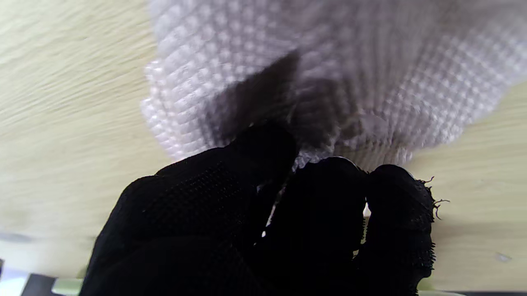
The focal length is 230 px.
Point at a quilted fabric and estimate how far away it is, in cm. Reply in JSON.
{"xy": [377, 73], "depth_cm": 8.4}
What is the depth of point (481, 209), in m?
0.16
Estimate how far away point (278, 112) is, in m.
0.10
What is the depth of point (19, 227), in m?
0.32
